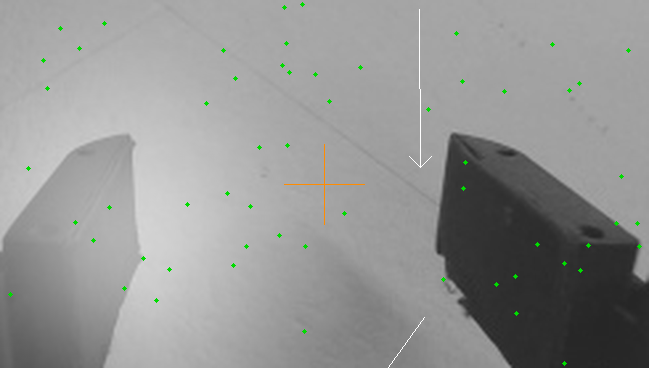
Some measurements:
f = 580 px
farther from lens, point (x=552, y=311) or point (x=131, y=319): point (x=131, y=319)
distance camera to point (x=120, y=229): 0.087 meters
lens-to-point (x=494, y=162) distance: 0.088 meters
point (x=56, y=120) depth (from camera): 0.133 meters
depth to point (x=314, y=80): 0.158 meters
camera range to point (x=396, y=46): 0.172 meters
